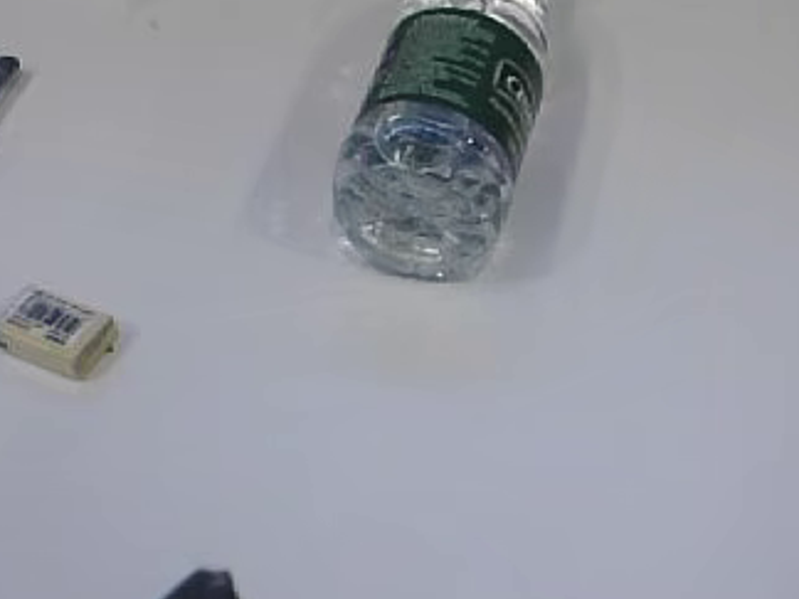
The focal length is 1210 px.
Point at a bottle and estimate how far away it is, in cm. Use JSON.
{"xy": [432, 149], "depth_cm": 39.5}
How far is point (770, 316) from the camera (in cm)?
42.7
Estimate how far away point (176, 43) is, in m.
0.50
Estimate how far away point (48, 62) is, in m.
0.49
